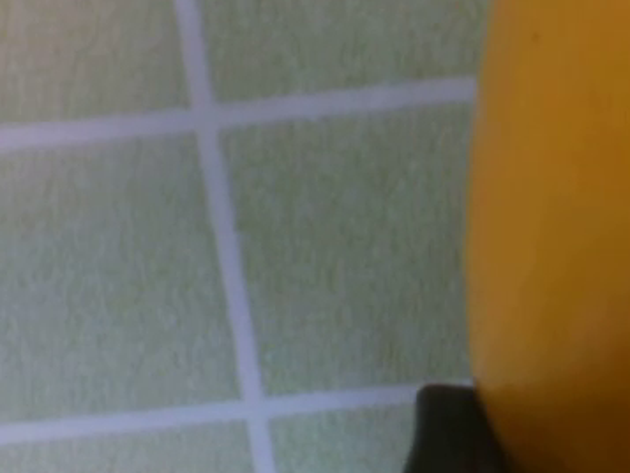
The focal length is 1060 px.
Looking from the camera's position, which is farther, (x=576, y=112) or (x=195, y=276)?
(x=195, y=276)

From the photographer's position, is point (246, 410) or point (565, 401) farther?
point (246, 410)

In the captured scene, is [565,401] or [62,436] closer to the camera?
[565,401]

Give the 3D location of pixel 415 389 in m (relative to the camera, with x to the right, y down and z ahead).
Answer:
(0.015, 0.023, 0.159)

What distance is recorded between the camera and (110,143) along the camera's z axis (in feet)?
0.496

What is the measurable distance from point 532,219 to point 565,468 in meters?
0.022

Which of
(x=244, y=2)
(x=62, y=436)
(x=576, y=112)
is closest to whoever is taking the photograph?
(x=576, y=112)

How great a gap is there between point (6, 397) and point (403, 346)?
0.200ft

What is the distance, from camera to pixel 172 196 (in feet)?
0.502

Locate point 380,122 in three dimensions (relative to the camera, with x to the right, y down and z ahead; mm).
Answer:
(9, -16, 147)

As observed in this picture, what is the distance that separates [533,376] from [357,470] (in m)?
0.076

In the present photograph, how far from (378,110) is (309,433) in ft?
0.168

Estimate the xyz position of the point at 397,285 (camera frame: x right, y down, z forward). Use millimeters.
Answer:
(12, 7, 154)

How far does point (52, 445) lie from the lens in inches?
6.57

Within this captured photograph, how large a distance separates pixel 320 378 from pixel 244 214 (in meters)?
0.028

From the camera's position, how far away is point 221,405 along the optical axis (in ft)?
0.534

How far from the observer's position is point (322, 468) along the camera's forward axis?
16.4 cm

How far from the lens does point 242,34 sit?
0.476 ft

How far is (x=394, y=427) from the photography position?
6.35 inches

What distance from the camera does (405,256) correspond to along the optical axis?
0.153m

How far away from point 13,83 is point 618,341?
97 mm

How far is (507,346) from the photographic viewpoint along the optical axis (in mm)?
97

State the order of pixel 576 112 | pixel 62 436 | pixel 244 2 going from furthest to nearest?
pixel 62 436 → pixel 244 2 → pixel 576 112
